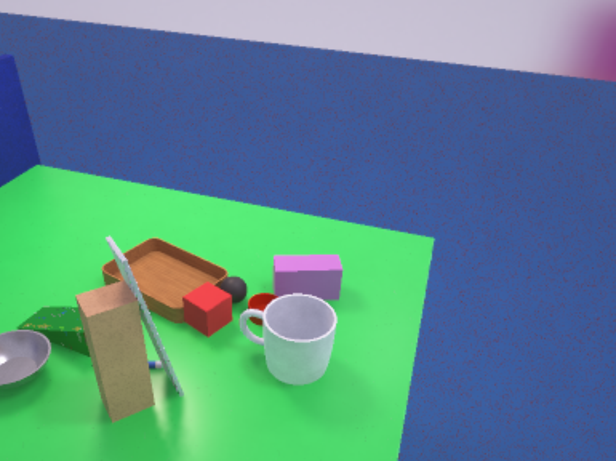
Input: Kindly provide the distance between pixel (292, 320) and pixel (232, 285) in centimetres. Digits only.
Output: 11.7
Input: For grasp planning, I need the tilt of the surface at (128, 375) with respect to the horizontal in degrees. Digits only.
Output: 90
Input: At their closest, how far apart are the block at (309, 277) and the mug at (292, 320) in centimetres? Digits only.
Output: 8.7
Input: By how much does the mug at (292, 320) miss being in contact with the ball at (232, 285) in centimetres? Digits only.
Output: 8.1
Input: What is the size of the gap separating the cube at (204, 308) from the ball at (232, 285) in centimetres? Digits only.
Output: 1.6
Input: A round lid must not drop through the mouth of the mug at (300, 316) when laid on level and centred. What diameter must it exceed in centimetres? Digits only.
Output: 8.9
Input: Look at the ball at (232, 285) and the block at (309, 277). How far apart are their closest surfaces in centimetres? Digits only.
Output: 4.3
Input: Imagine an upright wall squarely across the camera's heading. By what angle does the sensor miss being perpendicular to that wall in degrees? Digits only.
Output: 59
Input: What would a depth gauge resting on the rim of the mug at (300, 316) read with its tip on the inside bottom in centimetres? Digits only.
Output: 7.6
